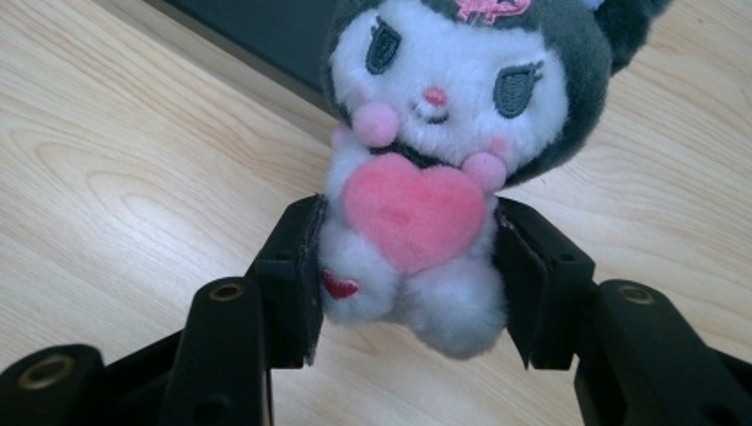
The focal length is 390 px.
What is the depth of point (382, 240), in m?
0.07
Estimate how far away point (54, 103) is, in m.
0.20
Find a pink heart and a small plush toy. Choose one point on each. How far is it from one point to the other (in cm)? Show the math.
Pink heart: at (415, 208), depth ≈ 7.2 cm
Small plush toy: at (465, 84), depth ≈ 7.2 cm
Difference in the image plane ≈ 2.5 cm
Depth difference = 7.2 - 7.2 = 0.0 cm
Straight-line distance = √(difference in the image plane² + depth difference²) = √(2.5² + 0.0²) = 2.5 cm
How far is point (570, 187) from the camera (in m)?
0.21
